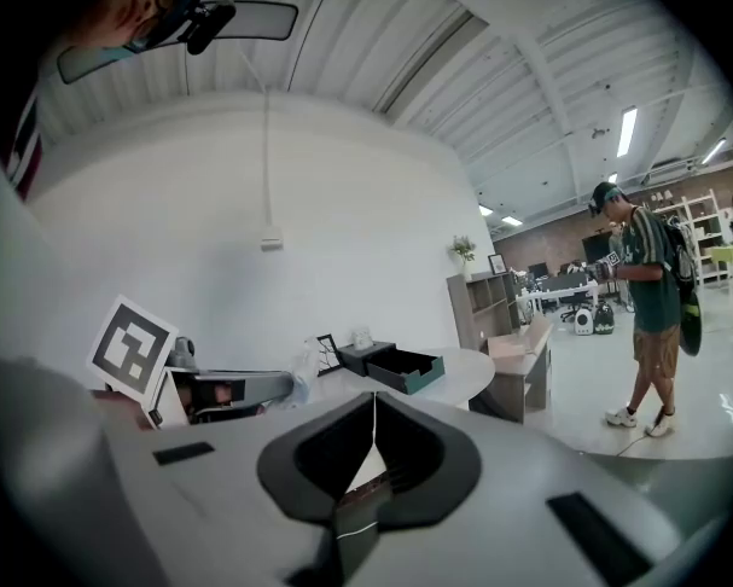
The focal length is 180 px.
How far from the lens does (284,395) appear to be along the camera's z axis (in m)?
0.176

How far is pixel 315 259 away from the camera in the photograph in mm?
776

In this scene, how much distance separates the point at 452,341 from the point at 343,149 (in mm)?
1392

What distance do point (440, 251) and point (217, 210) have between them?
1.256 metres

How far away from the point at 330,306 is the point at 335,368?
0.856 feet

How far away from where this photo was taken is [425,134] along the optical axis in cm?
147.3

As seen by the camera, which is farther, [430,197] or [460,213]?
[460,213]

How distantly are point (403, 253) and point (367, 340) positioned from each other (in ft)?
1.920

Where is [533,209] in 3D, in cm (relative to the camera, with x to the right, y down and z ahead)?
(407.2, -211.5, 330.5)

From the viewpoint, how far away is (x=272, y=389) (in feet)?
0.536

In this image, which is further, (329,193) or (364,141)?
(364,141)

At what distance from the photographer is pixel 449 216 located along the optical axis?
1.321m

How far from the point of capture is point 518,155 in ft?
5.811

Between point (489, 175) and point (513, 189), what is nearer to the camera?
point (489, 175)

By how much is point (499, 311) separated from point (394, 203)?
125.2cm

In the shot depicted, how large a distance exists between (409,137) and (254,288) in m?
1.737

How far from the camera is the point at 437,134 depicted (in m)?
1.542

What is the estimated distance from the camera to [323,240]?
807 mm

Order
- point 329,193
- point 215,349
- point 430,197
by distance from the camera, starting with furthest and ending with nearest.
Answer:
point 430,197, point 329,193, point 215,349

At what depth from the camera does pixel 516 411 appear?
31.08 inches

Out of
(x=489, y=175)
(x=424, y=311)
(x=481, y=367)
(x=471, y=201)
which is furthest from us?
(x=489, y=175)

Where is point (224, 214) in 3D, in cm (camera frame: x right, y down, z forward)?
(-59.1, -33.1, 62.0)

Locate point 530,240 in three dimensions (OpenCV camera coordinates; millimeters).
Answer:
(4083, -1354, 3530)
